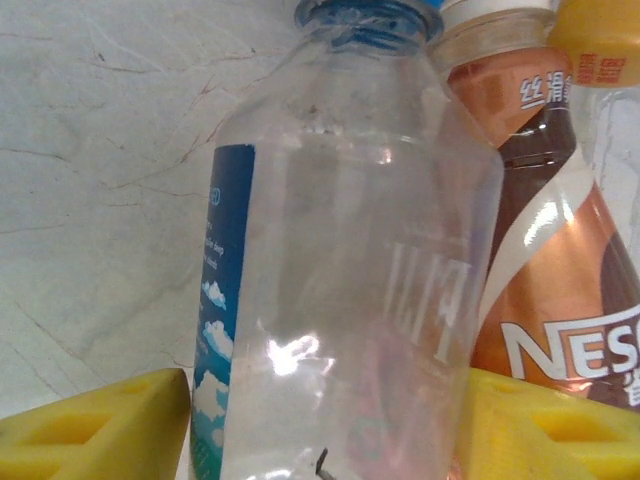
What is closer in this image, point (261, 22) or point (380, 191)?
point (380, 191)

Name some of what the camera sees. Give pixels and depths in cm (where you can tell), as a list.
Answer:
- table (100, 150): 9.7 cm
- clear blue-capped bottle (340, 300)
- brown bottle (560, 300): 8.4 cm

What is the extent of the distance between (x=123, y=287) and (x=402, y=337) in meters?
0.074

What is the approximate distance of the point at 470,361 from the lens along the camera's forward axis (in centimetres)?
8.5

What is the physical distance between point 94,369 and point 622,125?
0.662ft

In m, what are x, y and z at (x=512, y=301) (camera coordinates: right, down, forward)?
(0.044, 0.013, 0.087)

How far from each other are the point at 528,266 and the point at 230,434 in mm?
71

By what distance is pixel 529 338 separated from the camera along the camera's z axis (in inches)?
3.36

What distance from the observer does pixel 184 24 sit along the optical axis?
0.098m

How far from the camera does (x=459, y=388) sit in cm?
8.0

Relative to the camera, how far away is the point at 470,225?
7.6cm

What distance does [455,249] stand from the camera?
0.073 meters

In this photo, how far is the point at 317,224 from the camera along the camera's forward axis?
6.5 cm

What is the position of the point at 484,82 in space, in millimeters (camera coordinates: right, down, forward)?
(41, -38, 94)

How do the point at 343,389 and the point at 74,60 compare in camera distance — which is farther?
the point at 74,60

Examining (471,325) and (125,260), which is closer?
(471,325)

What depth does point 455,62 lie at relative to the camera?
0.328ft

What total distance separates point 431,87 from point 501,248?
39 mm
